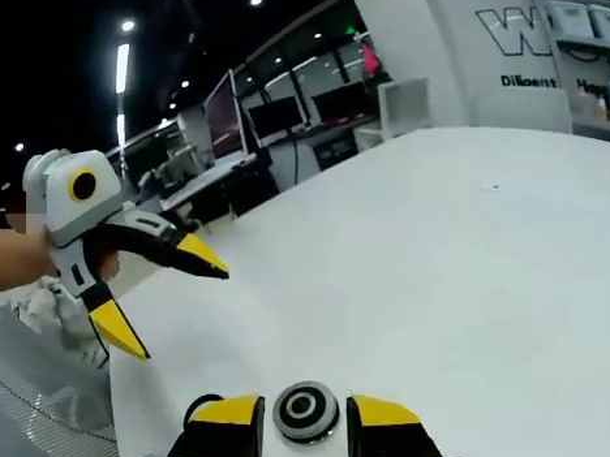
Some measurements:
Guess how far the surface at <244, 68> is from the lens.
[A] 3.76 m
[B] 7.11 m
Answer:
[A]
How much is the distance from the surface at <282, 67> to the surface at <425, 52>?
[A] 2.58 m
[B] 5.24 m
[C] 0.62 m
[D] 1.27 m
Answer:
[A]
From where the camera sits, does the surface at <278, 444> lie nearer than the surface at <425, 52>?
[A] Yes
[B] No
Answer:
[A]
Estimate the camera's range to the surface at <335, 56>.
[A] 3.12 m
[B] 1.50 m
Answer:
[A]
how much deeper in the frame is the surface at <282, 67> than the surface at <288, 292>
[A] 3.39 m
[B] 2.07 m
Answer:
[A]
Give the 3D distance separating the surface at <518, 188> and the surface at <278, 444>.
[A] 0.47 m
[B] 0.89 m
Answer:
[A]
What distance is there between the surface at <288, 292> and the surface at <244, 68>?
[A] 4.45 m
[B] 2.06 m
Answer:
[A]
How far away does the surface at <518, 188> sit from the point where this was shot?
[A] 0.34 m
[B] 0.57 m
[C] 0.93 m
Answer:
[A]
